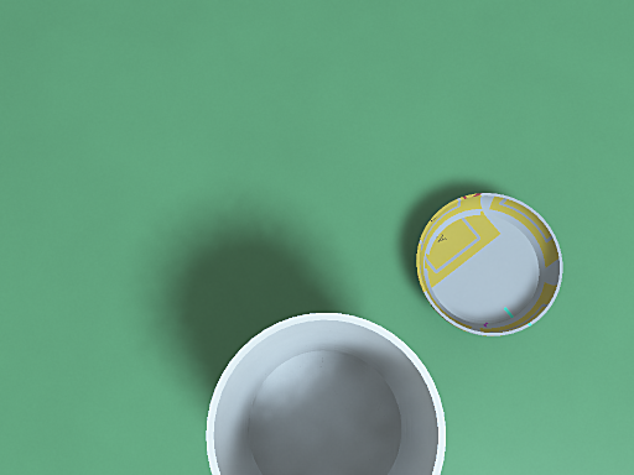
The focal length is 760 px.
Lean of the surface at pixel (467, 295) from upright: 90 degrees
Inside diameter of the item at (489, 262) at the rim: 2.2 inches
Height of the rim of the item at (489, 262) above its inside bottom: 0.5 inches
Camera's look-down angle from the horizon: 77 degrees
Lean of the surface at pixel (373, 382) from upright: 90 degrees
